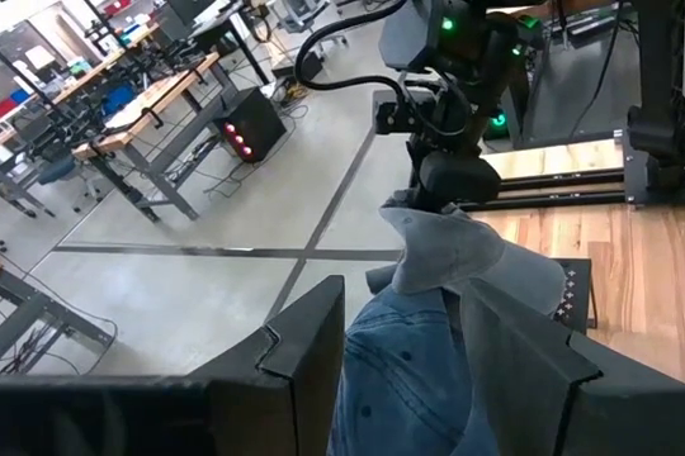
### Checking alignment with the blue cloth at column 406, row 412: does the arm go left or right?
Hmm, right.

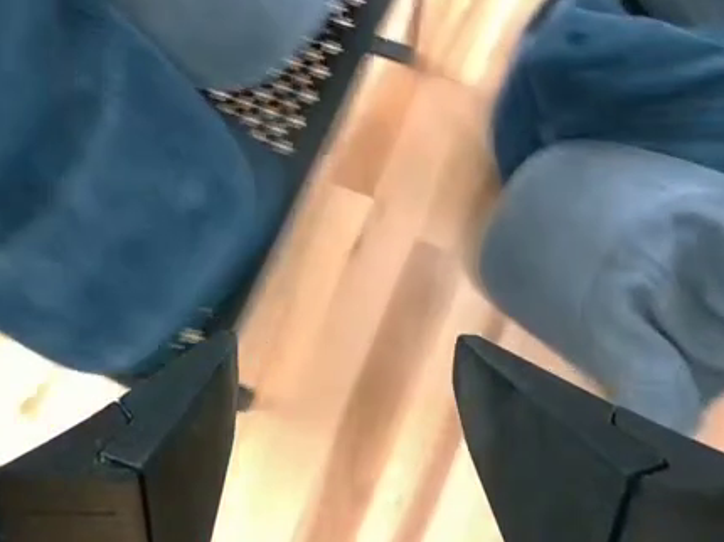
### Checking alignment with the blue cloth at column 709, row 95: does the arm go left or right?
Hmm, right.

